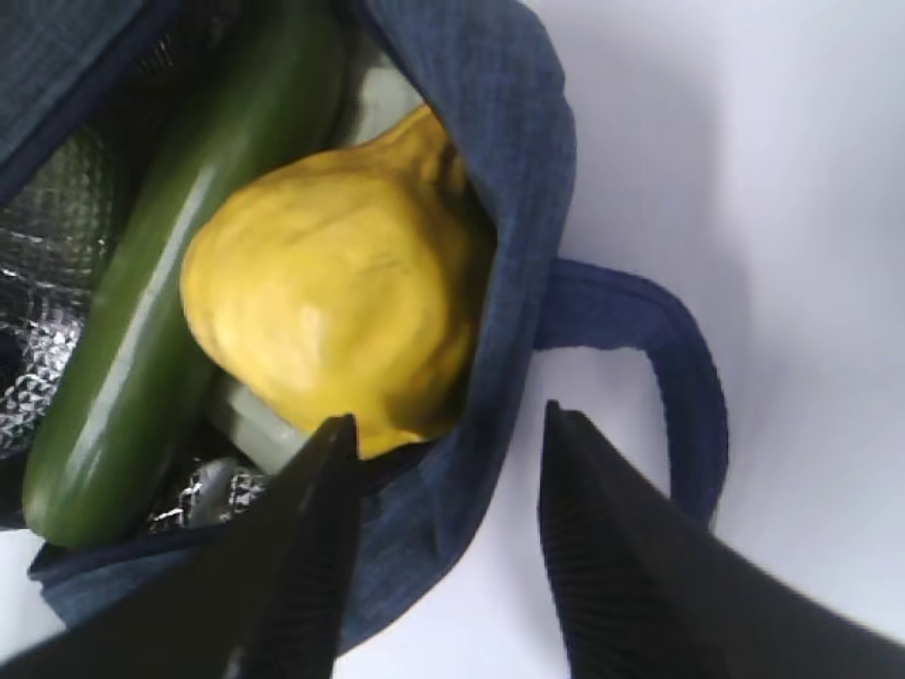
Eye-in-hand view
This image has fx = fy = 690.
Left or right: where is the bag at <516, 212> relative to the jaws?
right
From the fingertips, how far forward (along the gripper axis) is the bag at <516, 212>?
approximately 0.7 inches
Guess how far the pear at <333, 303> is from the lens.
approximately 5.0 inches
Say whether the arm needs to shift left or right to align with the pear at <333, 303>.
left
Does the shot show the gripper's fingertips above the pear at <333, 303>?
no
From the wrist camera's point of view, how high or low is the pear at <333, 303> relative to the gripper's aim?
up: 0.9 inches
